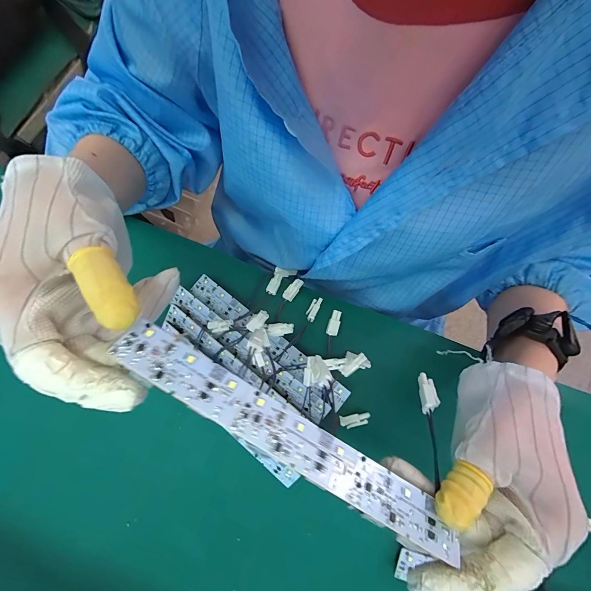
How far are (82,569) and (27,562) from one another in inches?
2.52

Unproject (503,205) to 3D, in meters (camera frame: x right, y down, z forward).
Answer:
(0.161, -0.070, 0.236)

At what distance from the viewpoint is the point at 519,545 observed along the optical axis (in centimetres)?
14.9

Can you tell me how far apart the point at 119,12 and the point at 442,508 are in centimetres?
41.6

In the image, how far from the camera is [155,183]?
12.64 inches

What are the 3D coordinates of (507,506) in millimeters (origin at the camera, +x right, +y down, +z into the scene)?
(115, 115, 166)

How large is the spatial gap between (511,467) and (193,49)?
0.34 metres

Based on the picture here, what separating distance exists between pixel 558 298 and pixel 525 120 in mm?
200

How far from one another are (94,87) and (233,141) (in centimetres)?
17.3

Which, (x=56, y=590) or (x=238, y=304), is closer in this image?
(x=238, y=304)

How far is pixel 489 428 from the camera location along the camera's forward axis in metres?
0.17

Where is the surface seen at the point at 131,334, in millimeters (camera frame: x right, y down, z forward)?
(-78, 19, 145)

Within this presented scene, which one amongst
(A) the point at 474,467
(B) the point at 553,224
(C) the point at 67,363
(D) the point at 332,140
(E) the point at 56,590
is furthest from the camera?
(E) the point at 56,590

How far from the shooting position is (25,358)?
133mm

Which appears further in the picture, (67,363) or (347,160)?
(347,160)

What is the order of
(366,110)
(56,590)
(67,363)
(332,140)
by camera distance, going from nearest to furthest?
1. (67,363)
2. (366,110)
3. (332,140)
4. (56,590)

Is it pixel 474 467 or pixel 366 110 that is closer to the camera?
pixel 474 467

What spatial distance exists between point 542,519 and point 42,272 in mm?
275

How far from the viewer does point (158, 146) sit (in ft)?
1.00

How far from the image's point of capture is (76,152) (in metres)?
0.27

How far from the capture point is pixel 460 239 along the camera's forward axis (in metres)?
0.26

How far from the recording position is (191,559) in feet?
1.36

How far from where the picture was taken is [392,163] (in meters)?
0.20
